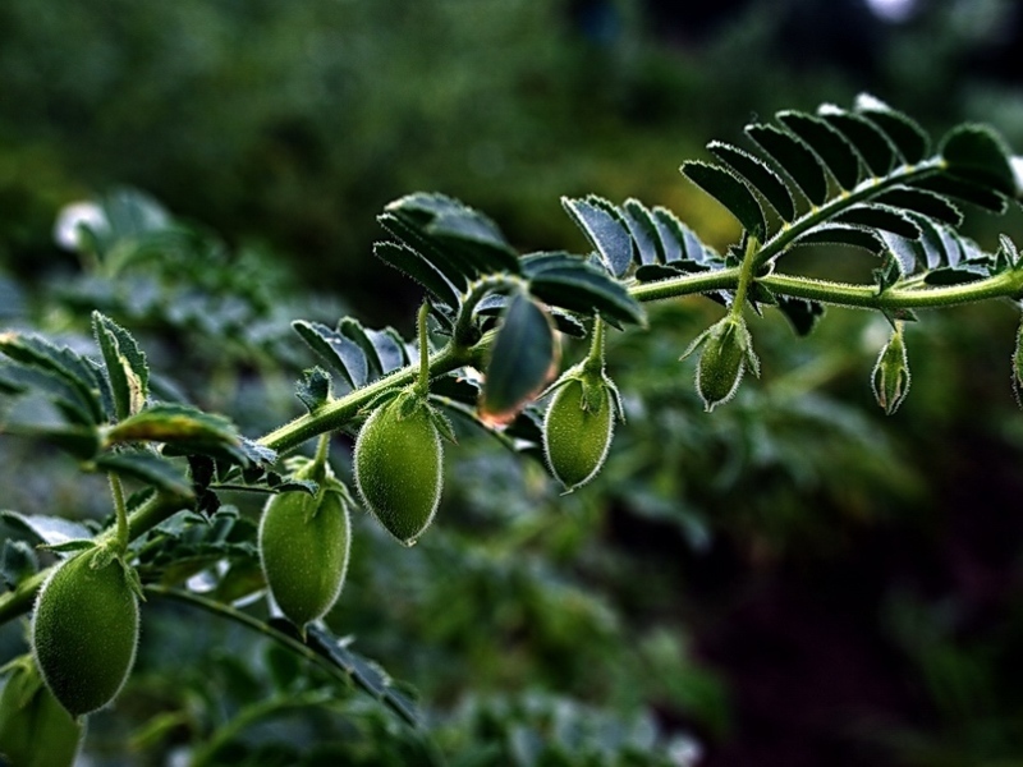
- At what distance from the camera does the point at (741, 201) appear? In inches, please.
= 9
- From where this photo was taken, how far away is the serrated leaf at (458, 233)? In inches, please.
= 8
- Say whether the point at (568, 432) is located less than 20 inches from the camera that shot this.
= Yes.
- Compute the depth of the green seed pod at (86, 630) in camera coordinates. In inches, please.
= 9
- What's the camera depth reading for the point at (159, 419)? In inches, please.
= 8
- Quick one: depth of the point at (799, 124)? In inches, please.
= 9
